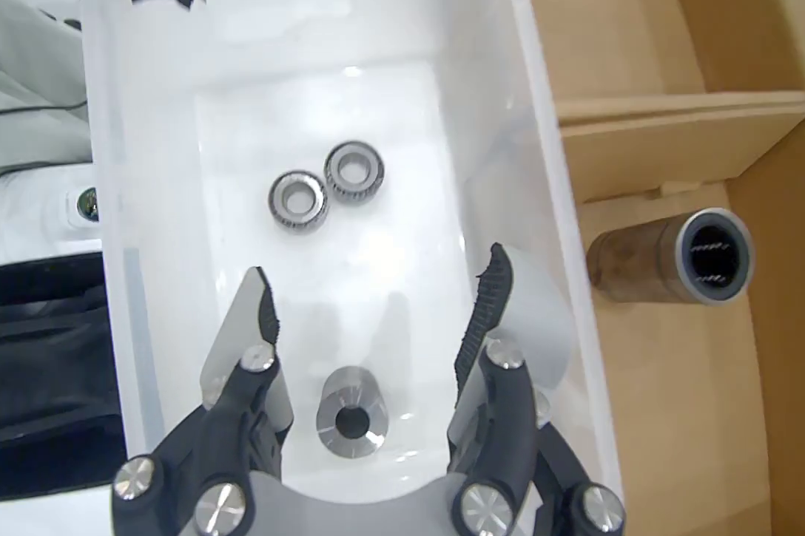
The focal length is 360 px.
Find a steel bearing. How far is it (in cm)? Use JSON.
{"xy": [353, 168], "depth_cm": 23.7}
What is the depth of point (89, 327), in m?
0.525
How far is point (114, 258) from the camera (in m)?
0.138
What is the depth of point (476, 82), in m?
0.196
